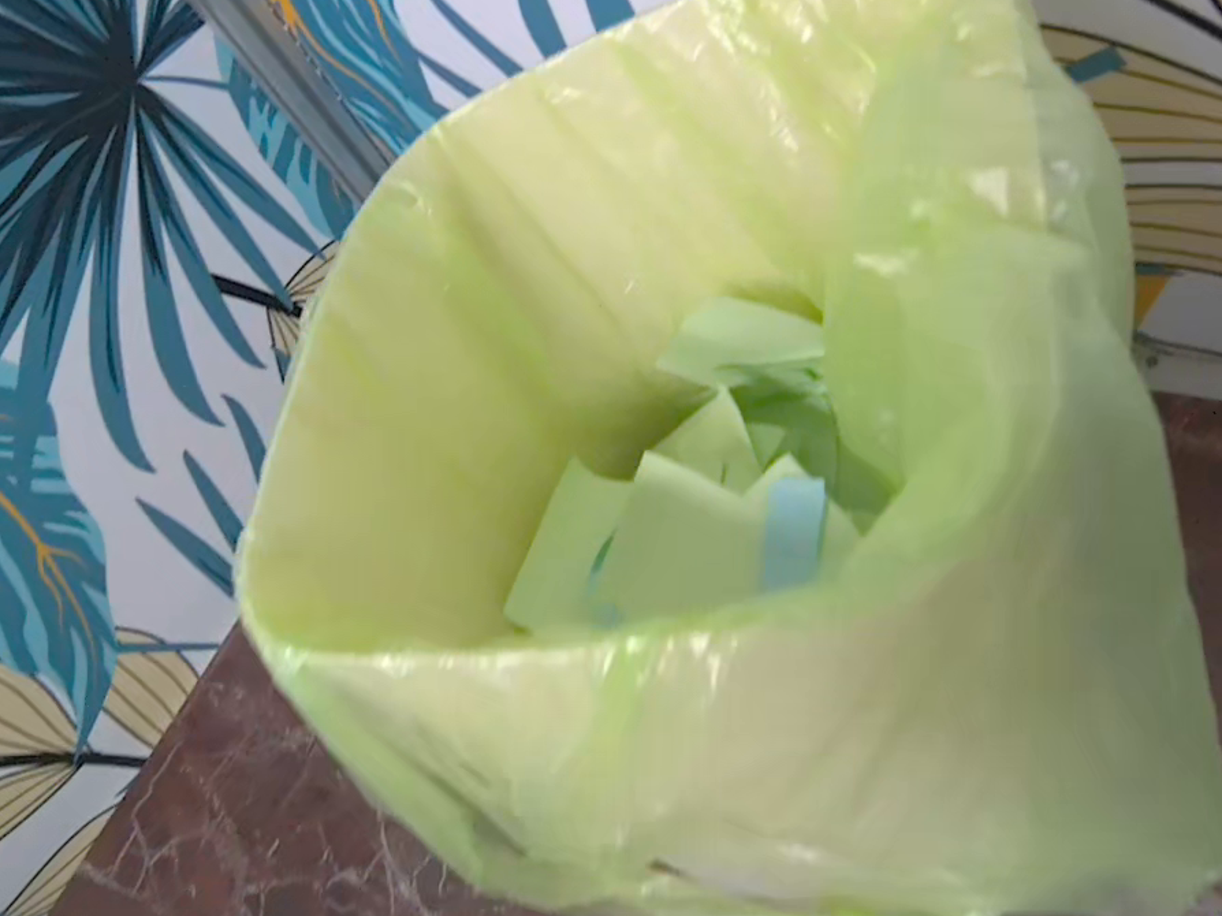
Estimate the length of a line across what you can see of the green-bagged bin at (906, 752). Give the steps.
Real size: about 21.2 cm
Edges: (239, 561), (1151, 404)
Size in pixels = sqrt((1151 - 239)^2 + (561 - 404)^2) = 925 px
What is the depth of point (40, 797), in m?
0.67
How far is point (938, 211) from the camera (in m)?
0.19
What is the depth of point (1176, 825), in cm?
19.0
